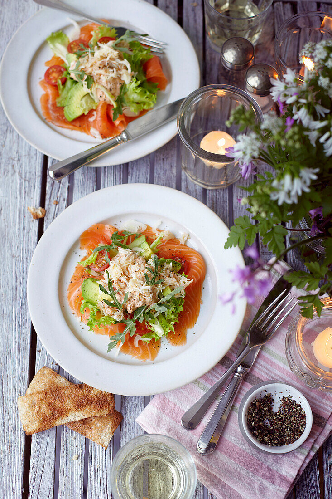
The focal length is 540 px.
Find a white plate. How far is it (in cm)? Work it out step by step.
Pixel: (93, 345)
Opposite edges: (35, 327), (239, 252)
Apparent size = sqrt((239 - 35)**2 + (327 - 252)**2) = 217 px
Physical size ~ 26.6 cm
Distance = focal length * physical size / apparent size = 540 * 26.6 / 217 = 66.2 cm
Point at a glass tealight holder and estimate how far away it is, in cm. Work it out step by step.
Pixel: (205, 123)
Opposite edges: (202, 186), (219, 85)
Apparent size = sqrt((219 - 202)**2 + (186 - 85)**2) = 102 px
Physical size ~ 13.1 cm
Distance = focal length * physical size / apparent size = 540 * 13.1 / 102 = 69.4 cm
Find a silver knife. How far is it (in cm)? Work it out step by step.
Pixel: (234, 382)
Opposite edges: (202, 453), (281, 277)
Apparent size = sqrt((281 - 202)**2 + (453 - 277)**2) = 193 px
Physical size ~ 22.9 cm
Distance = focal length * physical size / apparent size = 540 * 22.9 / 193 = 64.1 cm
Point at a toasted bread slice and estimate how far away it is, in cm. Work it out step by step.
Pixel: (81, 426)
Opposite edges: (35, 374), (111, 437)
Apparent size = sqrt((111 - 35)**2 + (437 - 374)**2) = 99 px
Physical size ~ 11.8 cm
Distance = focal length * physical size / apparent size = 540 * 11.8 / 99 = 64.4 cm
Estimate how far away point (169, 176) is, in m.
0.740
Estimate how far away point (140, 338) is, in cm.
64.4
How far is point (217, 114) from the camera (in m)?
0.728
